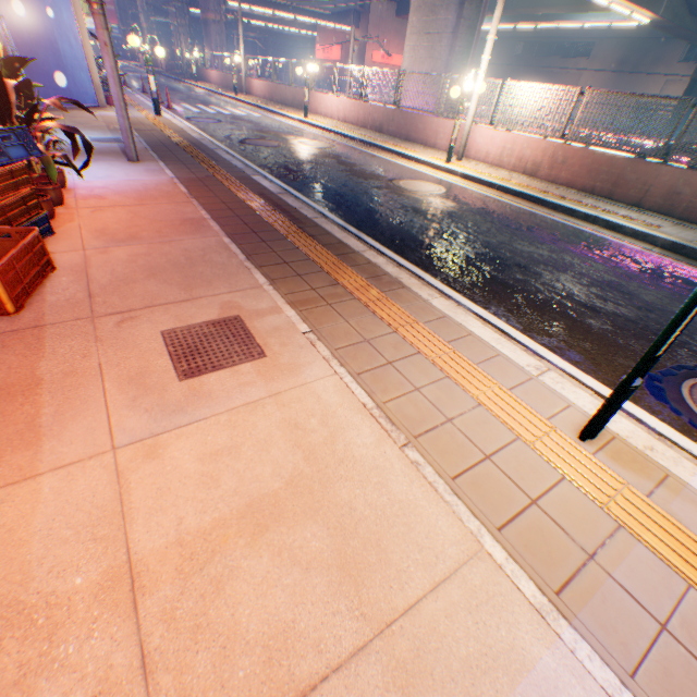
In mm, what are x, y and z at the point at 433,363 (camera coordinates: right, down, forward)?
(728, 125, 2969)

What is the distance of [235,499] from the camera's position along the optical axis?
1865 millimetres

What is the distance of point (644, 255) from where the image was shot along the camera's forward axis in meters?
6.62

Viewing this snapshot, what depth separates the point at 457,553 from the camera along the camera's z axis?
5.79ft

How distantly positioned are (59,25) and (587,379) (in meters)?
16.7

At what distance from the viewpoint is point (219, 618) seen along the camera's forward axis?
1.46 meters

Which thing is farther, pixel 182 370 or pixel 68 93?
pixel 68 93

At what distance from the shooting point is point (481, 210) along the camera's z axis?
7938mm

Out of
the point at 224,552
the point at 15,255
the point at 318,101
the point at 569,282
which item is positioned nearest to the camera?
the point at 224,552

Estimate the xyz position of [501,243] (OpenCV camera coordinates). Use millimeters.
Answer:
(2758, -1894, 6281)

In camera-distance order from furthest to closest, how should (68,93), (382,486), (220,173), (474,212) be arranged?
(68,93)
(474,212)
(220,173)
(382,486)

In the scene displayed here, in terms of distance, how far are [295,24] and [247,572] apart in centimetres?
6583

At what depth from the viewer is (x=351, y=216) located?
660 centimetres

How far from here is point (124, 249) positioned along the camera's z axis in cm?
403

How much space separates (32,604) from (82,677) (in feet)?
1.27

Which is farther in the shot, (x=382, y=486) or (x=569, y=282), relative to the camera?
(x=569, y=282)

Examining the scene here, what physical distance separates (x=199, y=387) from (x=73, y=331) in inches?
50.0

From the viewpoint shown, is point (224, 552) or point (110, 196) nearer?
point (224, 552)

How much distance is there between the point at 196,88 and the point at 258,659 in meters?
38.2

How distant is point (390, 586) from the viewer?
63.7 inches

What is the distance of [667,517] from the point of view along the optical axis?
2035mm

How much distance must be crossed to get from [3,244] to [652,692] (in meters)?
5.46

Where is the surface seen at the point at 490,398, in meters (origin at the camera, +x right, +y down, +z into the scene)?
(1.10, 0.38, 2.69)
